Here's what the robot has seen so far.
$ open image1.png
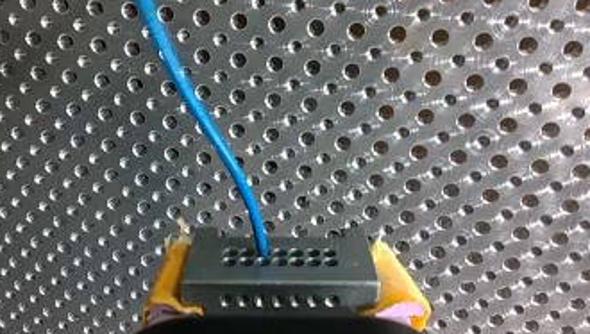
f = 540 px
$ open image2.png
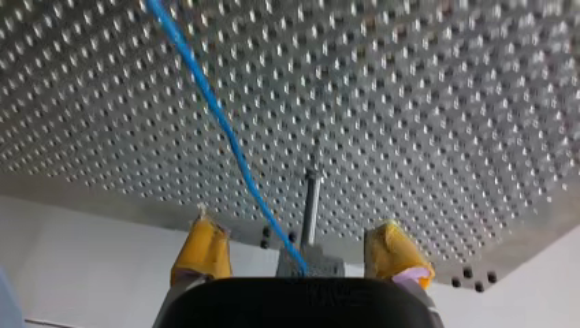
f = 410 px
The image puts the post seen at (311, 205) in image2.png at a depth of 36.5 cm.
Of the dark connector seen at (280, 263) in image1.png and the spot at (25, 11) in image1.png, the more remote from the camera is the spot at (25, 11) in image1.png.
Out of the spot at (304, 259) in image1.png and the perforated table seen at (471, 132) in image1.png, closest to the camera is the spot at (304, 259) in image1.png.
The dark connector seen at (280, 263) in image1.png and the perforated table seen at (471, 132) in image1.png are 19.3 cm apart.
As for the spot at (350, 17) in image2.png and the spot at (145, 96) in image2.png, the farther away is the spot at (145, 96) in image2.png.
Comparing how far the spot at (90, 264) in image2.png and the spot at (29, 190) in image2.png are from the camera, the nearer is the spot at (29, 190) in image2.png.
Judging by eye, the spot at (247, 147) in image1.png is 30.7 cm from the camera.
